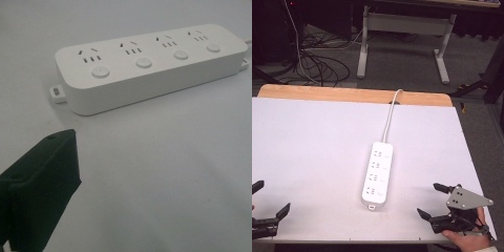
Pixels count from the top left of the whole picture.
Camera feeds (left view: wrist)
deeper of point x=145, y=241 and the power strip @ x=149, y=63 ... The power strip @ x=149, y=63
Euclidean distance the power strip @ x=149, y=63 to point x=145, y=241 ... 0.15 m
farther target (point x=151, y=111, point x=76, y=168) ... Point x=151, y=111
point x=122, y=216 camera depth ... 0.15 m
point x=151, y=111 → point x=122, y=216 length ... 0.10 m
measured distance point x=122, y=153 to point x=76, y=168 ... 0.09 m
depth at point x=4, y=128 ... 0.20 m
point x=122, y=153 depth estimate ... 0.18 m
